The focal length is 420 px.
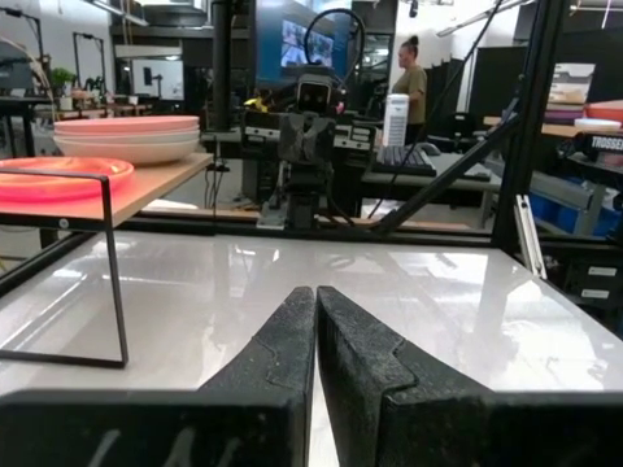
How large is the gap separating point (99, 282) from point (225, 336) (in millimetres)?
218

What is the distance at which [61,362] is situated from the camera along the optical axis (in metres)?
0.37

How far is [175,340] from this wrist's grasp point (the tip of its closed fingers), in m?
0.35

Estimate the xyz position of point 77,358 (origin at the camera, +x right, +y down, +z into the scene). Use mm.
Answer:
(-218, 117, 372)

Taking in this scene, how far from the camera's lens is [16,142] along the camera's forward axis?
342.5cm

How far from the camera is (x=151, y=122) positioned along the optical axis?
0.52 m

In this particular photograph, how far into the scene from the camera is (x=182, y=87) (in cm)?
394.6

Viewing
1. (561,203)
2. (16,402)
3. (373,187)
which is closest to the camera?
(16,402)

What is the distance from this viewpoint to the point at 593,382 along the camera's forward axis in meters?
0.41

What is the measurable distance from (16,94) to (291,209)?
12.637 feet

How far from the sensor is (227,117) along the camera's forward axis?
3.815 feet

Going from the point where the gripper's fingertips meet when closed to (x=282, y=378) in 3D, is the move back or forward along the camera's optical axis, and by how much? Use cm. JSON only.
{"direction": "back", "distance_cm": 4.9}

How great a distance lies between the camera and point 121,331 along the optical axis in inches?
14.11

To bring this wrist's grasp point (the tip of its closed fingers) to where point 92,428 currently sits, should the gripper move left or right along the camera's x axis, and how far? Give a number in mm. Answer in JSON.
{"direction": "left", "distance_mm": 19}

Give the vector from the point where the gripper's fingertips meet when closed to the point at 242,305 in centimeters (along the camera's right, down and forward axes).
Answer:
(-8.6, 6.7, 39.5)

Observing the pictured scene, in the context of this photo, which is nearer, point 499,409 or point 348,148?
point 499,409

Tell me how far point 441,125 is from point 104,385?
3603 mm

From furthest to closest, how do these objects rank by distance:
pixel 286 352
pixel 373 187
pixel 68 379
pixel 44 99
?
pixel 44 99, pixel 373 187, pixel 68 379, pixel 286 352

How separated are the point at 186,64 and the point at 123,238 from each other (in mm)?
3613

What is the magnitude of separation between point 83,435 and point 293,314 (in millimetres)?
55

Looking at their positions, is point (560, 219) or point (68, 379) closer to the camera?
point (68, 379)

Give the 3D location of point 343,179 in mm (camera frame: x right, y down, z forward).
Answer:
(75, -132, 1043)

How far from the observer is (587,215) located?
6.959ft

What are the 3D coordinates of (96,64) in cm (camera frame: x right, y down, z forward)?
(-214.5, -169.5, 402.7)

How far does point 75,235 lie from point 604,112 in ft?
8.08

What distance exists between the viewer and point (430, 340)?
1.508ft

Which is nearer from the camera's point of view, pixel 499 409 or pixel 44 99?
pixel 499 409
